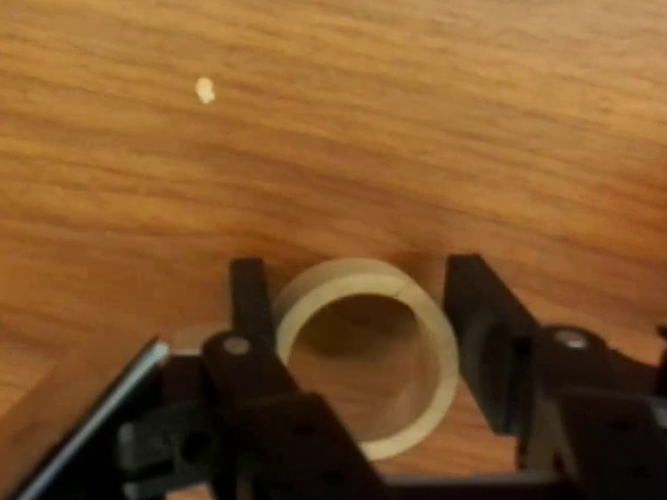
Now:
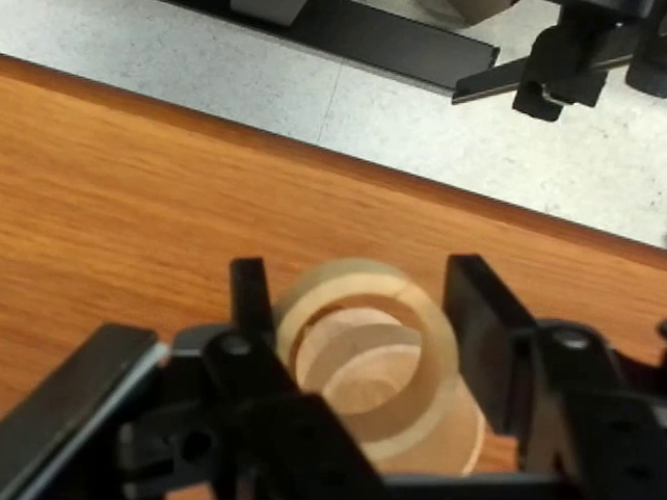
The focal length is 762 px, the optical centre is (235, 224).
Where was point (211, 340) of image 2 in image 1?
on the gripper
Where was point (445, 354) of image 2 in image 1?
moved
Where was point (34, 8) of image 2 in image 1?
out of view
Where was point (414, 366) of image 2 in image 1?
moved
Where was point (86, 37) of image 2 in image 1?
out of view
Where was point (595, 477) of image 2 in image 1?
on the gripper
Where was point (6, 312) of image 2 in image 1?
[342, 155]
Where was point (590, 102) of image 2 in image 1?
out of view
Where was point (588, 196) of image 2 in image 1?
out of view
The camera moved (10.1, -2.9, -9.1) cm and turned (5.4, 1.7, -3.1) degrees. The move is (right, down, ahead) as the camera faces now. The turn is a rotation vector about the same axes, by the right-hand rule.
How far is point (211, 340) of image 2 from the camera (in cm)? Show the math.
Same point in image 1: it moves with the camera, so can't triangulate
Estimated depth ≈ 12.8 cm
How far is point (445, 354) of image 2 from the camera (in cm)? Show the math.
Same point in image 1: it moved, so can't triangulate
Estimated depth ≈ 16.3 cm
